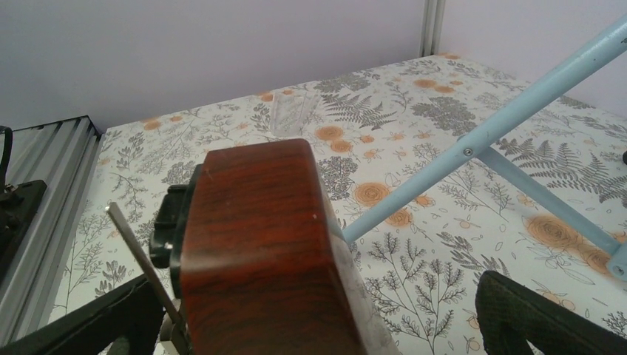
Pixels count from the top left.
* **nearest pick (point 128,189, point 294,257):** point 294,257
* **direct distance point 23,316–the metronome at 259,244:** 13.5 inches
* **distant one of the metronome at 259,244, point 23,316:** point 23,316
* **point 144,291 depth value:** 3.4 inches
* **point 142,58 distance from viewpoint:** 21.7 inches
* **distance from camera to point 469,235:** 11.7 inches
